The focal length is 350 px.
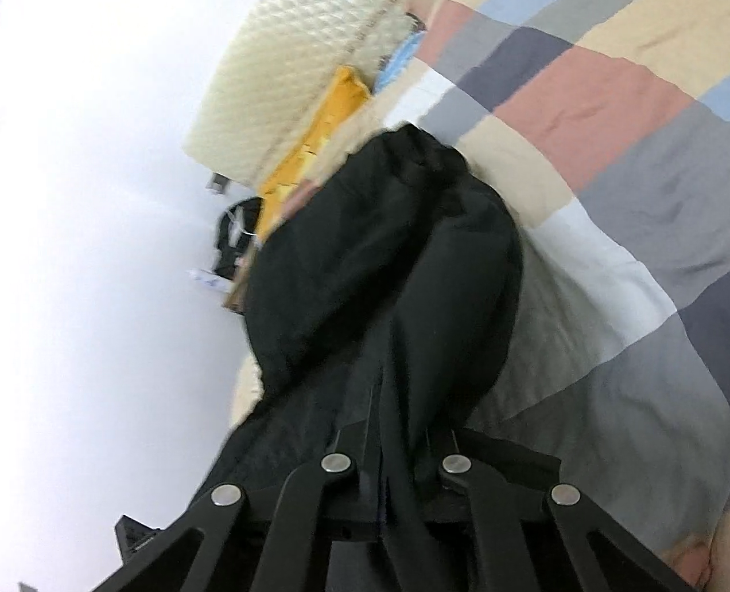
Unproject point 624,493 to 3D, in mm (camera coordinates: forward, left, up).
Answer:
(163, -174, -135)

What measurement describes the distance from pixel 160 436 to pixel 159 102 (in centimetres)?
137.1

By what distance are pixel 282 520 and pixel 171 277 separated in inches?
68.45

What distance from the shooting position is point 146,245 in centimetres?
149.9

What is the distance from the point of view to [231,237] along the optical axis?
5.310ft

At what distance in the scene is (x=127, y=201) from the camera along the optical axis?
4.901 ft

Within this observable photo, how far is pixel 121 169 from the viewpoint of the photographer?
54.52 inches

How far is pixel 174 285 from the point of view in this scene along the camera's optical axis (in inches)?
60.05

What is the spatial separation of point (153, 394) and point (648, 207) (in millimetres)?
1605

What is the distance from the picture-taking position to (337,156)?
0.879m

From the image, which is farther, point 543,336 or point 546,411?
point 543,336

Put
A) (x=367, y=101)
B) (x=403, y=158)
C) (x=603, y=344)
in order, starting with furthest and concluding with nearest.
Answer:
(x=367, y=101) > (x=403, y=158) > (x=603, y=344)

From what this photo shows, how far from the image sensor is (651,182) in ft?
0.716

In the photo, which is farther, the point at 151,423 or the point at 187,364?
the point at 187,364

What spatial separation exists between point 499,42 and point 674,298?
0.557 metres

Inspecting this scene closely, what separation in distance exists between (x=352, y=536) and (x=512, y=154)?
436mm

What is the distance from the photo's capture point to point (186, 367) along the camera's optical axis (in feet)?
4.596

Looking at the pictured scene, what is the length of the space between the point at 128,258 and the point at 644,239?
1.815m

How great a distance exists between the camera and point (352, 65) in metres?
0.973

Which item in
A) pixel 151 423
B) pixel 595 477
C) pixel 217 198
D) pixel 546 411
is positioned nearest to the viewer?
pixel 595 477

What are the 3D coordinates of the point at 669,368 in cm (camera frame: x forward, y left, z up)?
(16.8, -20.4, -4.8)

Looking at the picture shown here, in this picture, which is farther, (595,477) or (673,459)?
(595,477)

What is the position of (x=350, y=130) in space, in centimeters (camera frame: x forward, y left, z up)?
(84.8, 4.4, 43.0)
